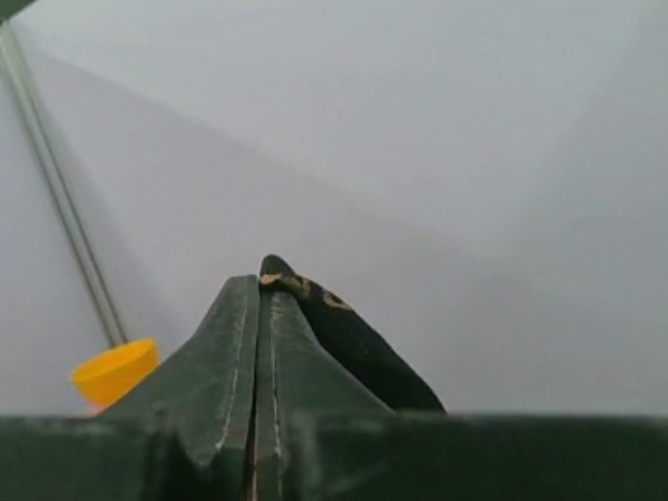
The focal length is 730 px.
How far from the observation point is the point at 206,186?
3.337ft

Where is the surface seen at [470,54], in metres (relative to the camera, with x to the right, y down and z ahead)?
(0.146, -0.211, 0.788)

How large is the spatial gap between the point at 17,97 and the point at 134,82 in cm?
22.6

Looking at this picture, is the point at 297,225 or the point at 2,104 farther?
the point at 2,104

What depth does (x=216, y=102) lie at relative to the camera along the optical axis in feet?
3.16

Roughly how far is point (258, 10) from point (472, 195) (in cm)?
34.9

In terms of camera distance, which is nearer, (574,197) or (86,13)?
(574,197)

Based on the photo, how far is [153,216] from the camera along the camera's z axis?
3.551 feet

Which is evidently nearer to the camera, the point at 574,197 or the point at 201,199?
the point at 574,197

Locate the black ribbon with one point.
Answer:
(351, 336)

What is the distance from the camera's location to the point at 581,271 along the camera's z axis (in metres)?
0.81

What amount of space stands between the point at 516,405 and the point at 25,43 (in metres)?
0.90

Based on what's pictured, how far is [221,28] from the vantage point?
925 mm

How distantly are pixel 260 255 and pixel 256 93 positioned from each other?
0.733 feet

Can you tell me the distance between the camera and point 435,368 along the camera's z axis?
92.8 centimetres

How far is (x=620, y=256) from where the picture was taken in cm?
78.2

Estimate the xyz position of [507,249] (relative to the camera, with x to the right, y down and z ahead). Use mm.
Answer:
(193, -2, 837)

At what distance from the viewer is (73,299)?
1.13 m
